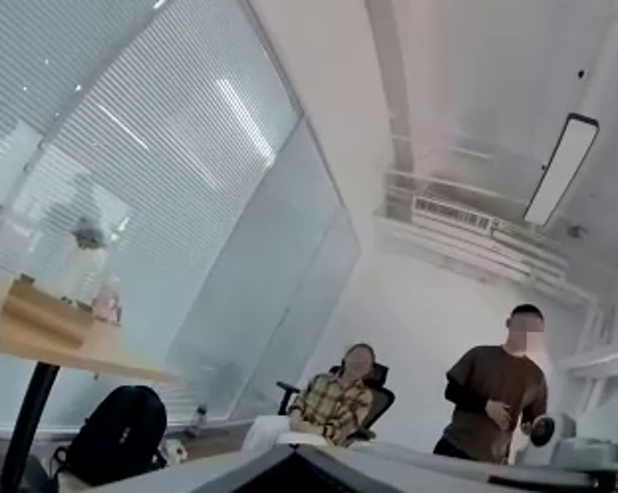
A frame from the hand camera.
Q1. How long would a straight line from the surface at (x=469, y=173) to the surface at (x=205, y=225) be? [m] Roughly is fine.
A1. 3.0

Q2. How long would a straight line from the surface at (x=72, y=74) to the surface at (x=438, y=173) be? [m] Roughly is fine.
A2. 3.6

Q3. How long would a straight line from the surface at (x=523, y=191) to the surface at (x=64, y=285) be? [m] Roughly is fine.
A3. 3.9

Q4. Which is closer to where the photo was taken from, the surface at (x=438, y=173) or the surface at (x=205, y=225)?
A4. surface at (x=205, y=225)

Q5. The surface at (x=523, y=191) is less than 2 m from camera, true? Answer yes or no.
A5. No

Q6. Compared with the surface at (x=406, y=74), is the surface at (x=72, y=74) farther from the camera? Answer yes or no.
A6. No

